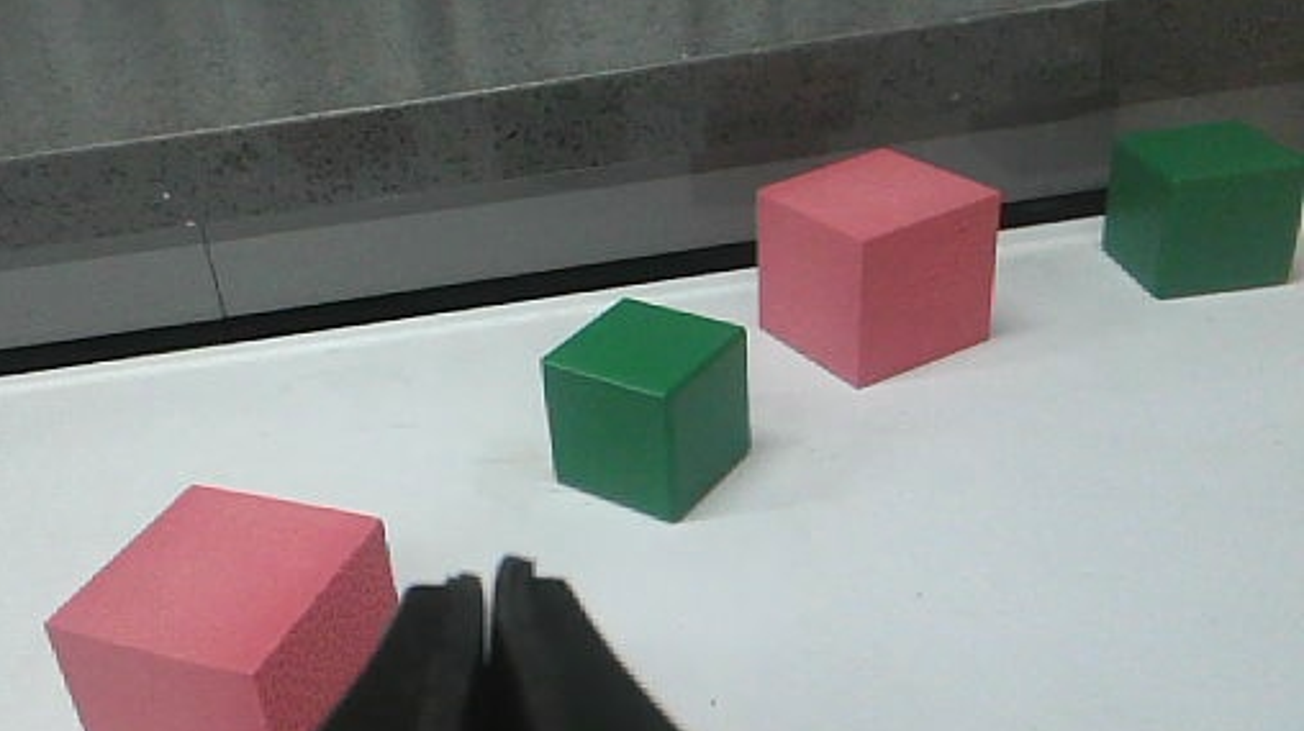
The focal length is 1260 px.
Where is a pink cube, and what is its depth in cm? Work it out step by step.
Pixel: (874, 242)
Edges: (761, 268), (994, 268)
Apparent span = 994 − 761 = 233 px
Physical span ≈ 8.1 cm
Depth = focal length × physical span / apparent span = 1260 × 8.1 / 233 = 43.8 cm
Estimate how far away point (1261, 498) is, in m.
0.37
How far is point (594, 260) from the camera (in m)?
0.55
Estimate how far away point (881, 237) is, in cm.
42.7
